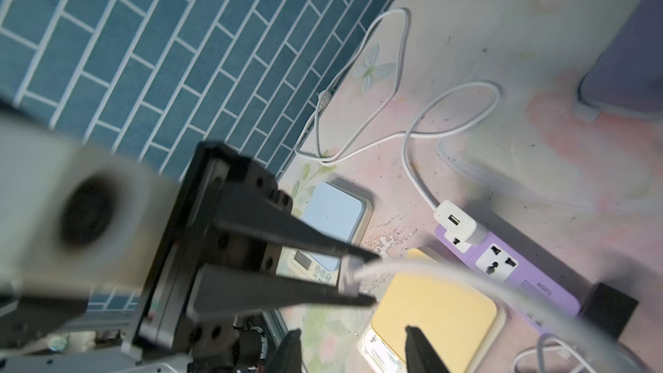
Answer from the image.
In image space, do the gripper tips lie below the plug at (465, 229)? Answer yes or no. Yes.
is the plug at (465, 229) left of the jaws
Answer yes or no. No.
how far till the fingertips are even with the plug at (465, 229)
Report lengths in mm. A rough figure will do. 172 mm.
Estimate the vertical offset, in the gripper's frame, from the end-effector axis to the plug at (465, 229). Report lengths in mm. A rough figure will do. 72 mm down.
